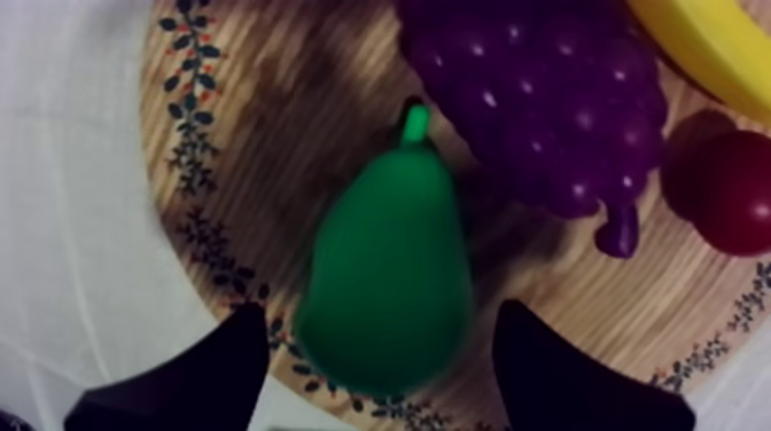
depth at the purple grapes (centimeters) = 10.5
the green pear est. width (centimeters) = 4.7
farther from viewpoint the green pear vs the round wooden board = round wooden board
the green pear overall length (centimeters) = 8.0
